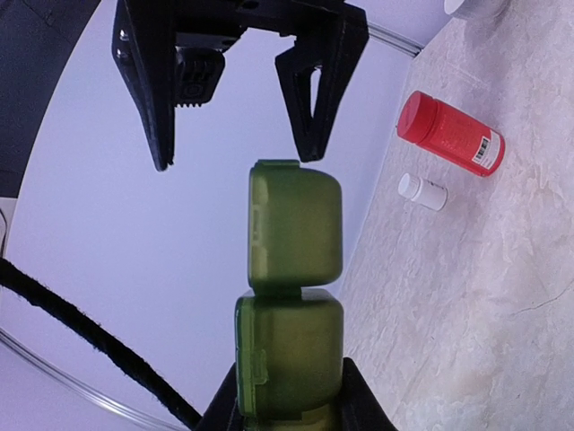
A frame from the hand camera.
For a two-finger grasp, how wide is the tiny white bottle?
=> about 1.2 in
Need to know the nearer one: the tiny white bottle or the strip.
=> the strip
